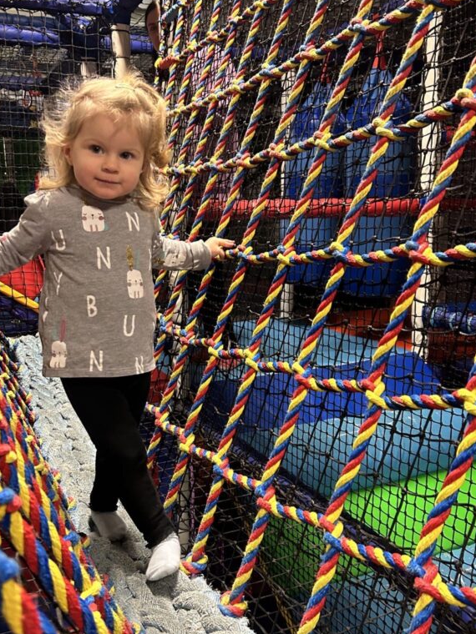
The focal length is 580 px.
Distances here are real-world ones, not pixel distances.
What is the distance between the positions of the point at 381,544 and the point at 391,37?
4.14 ft

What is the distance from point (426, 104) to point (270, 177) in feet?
1.36

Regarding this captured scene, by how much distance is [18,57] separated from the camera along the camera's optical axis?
2.74 m

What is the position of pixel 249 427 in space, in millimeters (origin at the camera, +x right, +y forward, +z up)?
(28, 1475, -285)

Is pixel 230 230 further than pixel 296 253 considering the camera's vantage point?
Yes

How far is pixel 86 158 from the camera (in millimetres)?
868

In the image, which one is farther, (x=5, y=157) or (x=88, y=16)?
(x=5, y=157)

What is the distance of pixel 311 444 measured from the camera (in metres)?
1.54

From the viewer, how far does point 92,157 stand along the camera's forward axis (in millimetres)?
870

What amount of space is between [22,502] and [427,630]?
0.46 m

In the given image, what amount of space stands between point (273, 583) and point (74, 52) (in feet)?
7.27

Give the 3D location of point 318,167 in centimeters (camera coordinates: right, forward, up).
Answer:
(13, 98, 25)

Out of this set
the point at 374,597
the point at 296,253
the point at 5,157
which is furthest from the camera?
the point at 5,157

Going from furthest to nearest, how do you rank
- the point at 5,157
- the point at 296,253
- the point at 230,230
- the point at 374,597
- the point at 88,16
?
1. the point at 5,157
2. the point at 88,16
3. the point at 230,230
4. the point at 296,253
5. the point at 374,597

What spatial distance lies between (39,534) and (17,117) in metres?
2.90

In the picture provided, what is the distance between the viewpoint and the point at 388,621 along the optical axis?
3.87 feet

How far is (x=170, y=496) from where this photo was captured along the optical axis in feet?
3.84

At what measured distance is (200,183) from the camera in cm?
157

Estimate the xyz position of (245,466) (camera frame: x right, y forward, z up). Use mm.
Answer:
(19, 1366, -358)

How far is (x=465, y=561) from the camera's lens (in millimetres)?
1172

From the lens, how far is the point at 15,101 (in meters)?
2.77

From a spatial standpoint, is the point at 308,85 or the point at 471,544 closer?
the point at 471,544

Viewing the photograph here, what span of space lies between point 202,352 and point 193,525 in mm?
494
